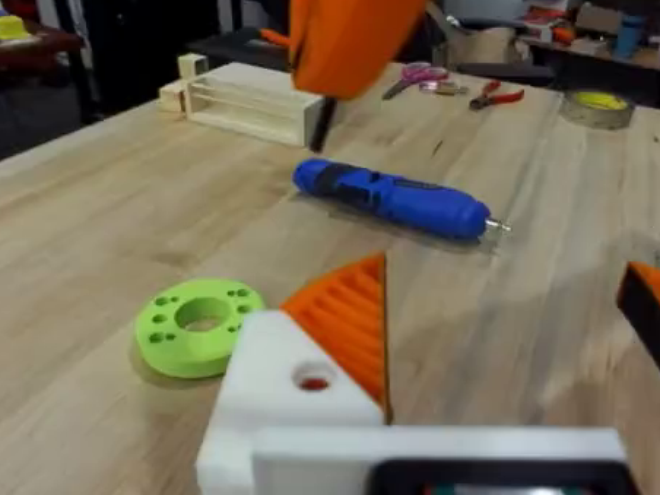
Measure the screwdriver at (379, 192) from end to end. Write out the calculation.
Physical span ≈ 22.7 cm
Edges: (297, 168), (508, 230)
Span in pixels = √((508 − 297)² + (230 − 168)²) = 220 px
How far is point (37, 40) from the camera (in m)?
1.342
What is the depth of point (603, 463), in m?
0.095
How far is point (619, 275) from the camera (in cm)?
48.3
